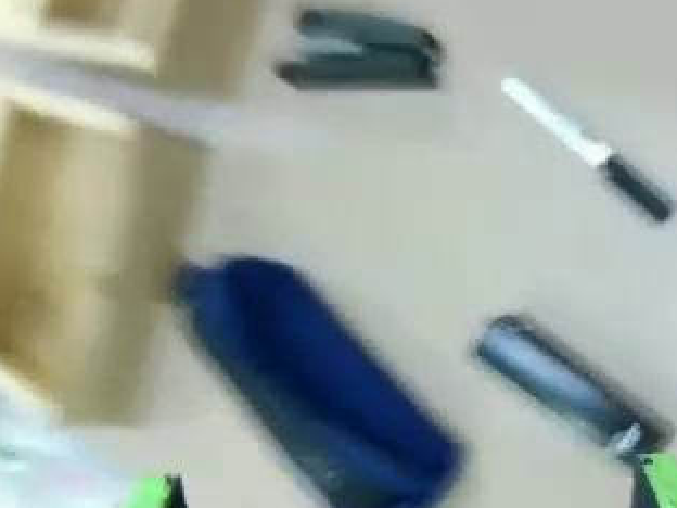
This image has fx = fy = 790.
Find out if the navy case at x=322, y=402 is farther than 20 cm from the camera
yes
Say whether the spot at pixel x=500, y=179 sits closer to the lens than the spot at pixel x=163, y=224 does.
yes
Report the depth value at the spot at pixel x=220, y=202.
Seen from the camera, the spot at pixel x=220, y=202 lies at a depth of 62.3 cm.
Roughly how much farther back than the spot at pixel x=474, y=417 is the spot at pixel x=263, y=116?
The additional distance from the camera to the spot at pixel x=263, y=116, beyond the spot at pixel x=474, y=417, is 13.2 cm.
